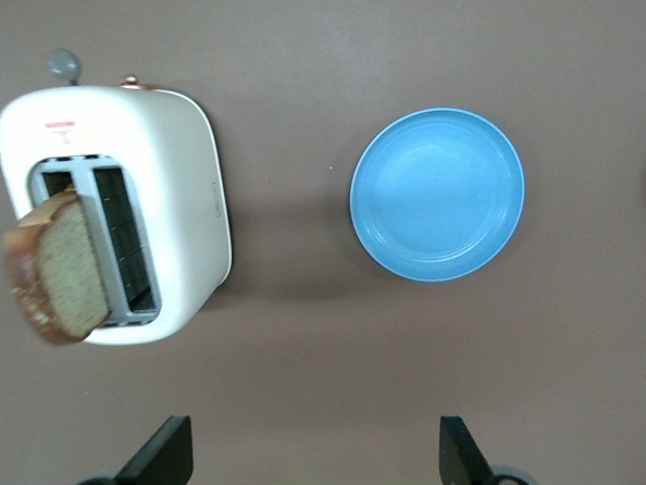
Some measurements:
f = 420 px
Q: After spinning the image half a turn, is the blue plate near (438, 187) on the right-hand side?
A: no
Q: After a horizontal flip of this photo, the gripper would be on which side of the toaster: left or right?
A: left
